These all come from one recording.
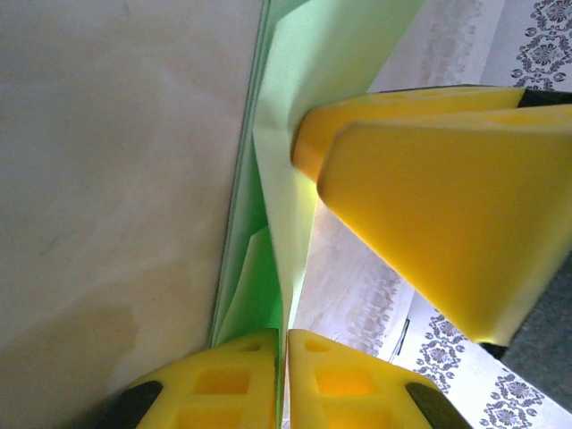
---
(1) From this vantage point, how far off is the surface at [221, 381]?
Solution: 7.1 cm.
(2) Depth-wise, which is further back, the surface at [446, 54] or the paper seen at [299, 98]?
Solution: The surface at [446, 54].
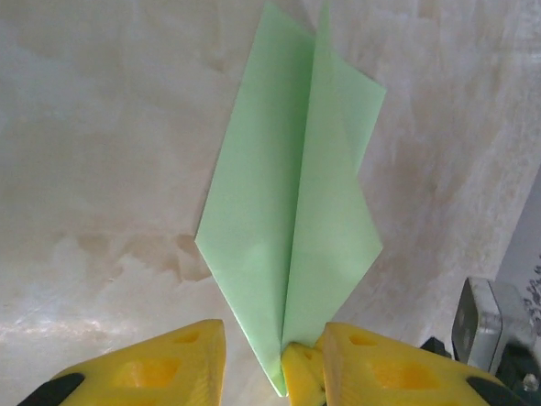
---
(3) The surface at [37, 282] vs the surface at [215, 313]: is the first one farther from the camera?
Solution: No.
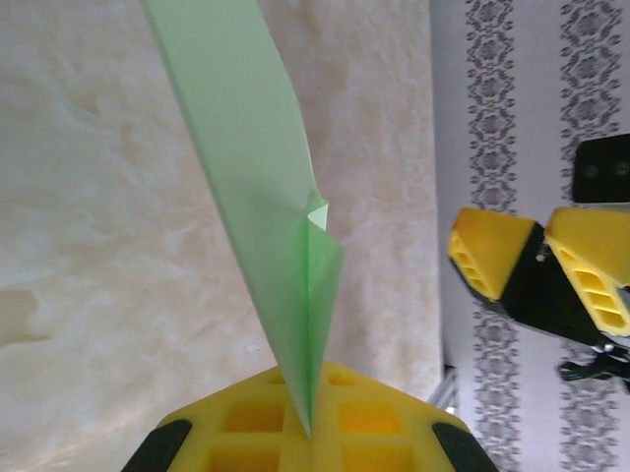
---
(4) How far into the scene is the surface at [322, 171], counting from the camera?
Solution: 35.8 cm.
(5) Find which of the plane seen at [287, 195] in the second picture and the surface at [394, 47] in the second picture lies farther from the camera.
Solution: The surface at [394, 47] in the second picture.
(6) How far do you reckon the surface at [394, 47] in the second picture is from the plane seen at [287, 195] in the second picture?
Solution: 11.1 cm.
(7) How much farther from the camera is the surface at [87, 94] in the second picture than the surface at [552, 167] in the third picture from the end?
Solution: 6.2 cm.
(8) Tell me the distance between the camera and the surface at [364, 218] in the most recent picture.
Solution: 42.7 cm.
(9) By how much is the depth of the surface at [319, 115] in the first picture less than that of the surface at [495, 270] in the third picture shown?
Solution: 15.6 cm.
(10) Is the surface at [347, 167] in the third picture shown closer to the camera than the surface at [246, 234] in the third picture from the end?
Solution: No.
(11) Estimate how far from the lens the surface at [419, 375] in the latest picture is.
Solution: 57.2 cm.
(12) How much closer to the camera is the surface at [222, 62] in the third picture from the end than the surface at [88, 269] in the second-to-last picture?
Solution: 6.2 cm.
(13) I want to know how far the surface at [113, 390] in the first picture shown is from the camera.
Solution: 6.0 cm.
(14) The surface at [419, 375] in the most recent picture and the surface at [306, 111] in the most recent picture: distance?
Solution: 42.5 cm.
